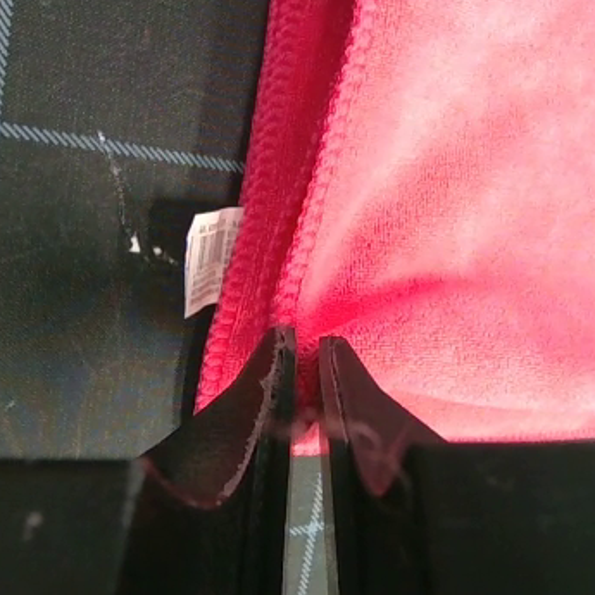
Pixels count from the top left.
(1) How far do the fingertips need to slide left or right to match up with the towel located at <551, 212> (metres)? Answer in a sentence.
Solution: I need to move sideways to line up with the towel located at <551, 212>, and the move is 0.079 metres right.
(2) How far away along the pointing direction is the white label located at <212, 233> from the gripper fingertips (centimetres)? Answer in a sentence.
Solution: The forward offset of the white label located at <212, 233> from the gripper's fingertips along the gripper's axis is 3.1 centimetres.
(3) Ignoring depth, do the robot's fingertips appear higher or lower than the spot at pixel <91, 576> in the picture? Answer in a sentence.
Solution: The robot's fingertips are higher in the picture.
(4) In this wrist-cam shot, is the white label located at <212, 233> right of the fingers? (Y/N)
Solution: N
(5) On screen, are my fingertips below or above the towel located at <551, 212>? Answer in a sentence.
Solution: In the image, the fingertips are below the towel located at <551, 212>.
